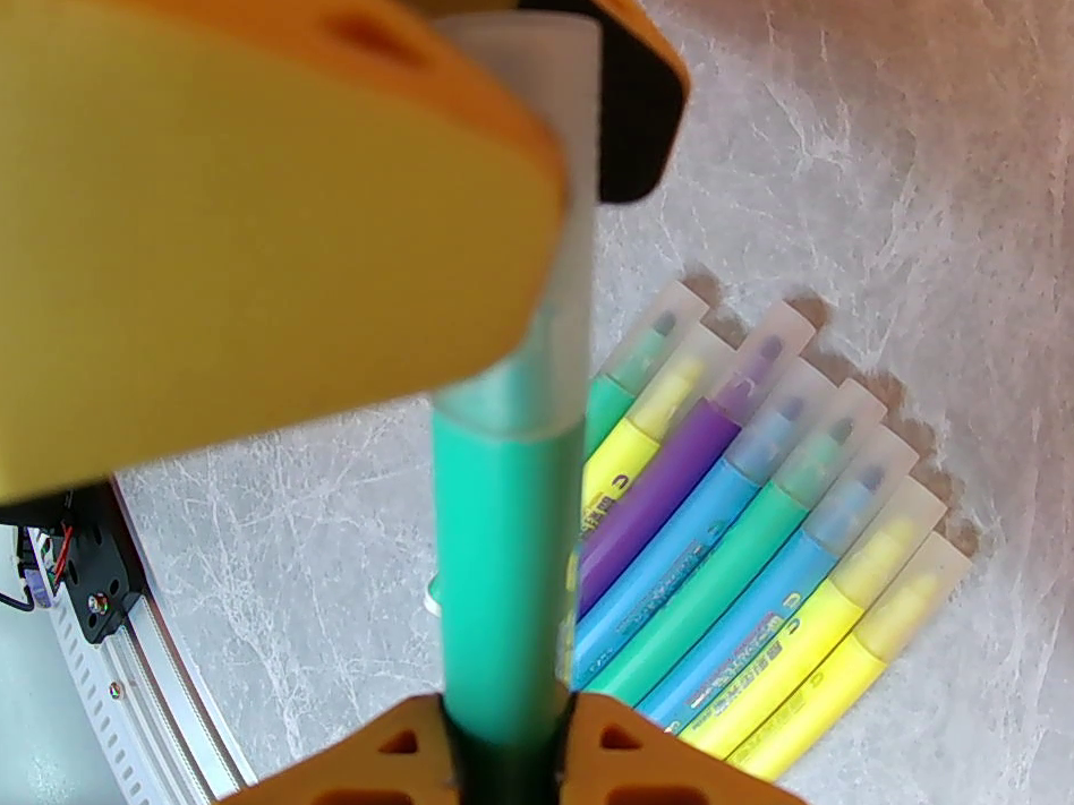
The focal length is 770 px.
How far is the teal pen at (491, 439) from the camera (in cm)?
6.7
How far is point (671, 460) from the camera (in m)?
0.211
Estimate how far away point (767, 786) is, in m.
0.065
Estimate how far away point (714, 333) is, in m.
0.220
